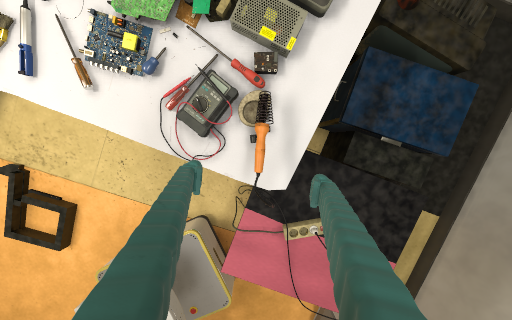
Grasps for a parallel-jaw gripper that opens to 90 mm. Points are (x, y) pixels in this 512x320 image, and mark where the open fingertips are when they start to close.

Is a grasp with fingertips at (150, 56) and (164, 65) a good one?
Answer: Yes

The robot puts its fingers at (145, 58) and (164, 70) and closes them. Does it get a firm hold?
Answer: Yes

